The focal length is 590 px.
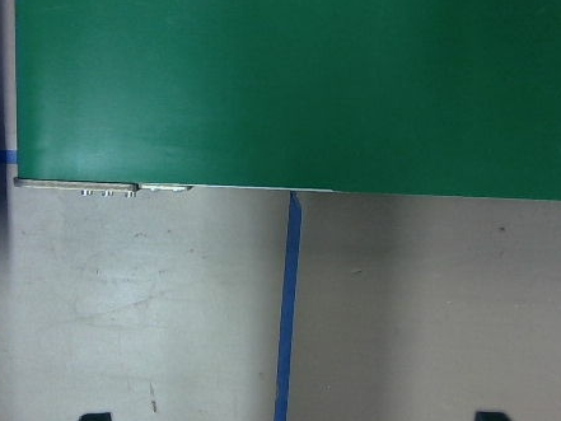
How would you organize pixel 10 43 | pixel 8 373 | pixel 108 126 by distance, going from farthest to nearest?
1. pixel 8 373
2. pixel 10 43
3. pixel 108 126

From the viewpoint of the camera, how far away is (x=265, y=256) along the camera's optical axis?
18.06 inches

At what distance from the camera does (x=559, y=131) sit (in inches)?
15.23

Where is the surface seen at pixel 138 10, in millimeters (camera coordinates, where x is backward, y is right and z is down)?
(-362, -88, -124)

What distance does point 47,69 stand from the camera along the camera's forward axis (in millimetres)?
363

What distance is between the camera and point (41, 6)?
0.357m

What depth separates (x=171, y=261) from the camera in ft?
1.494

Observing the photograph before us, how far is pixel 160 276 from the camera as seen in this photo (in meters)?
0.457

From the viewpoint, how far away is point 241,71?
1.221 feet

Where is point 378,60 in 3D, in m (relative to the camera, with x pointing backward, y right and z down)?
(-0.376, 0.062, -0.095)

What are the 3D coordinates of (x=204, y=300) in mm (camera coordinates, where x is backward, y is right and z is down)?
(-461, -60, 71)

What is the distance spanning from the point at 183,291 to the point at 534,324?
27.9 cm

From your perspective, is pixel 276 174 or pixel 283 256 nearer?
pixel 276 174

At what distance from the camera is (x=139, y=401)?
470 millimetres

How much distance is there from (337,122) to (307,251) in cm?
12.0

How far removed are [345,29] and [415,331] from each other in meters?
0.242

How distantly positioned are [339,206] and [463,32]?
5.98 inches

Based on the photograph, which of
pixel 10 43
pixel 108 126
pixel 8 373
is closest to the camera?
pixel 108 126

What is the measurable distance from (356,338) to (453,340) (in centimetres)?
7.7

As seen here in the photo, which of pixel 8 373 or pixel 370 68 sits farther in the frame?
pixel 8 373

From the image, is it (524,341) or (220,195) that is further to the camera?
(524,341)

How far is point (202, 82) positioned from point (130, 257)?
15.8 centimetres

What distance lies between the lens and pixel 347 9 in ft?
1.216
